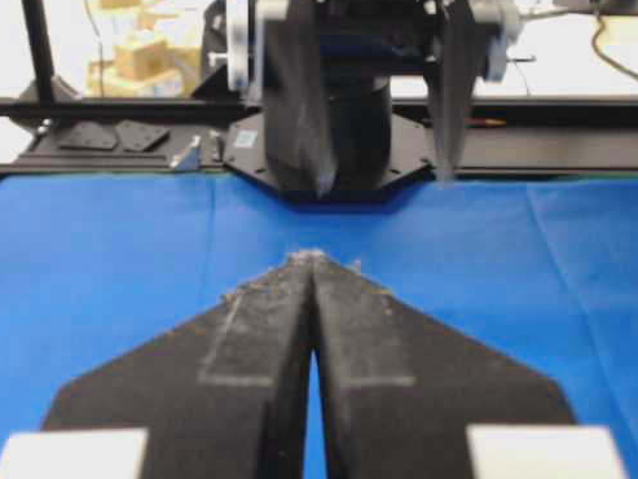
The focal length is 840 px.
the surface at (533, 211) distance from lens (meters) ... 0.761
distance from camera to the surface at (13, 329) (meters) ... 0.599
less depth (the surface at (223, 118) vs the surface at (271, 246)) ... surface at (271, 246)
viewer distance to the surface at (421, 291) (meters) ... 0.650
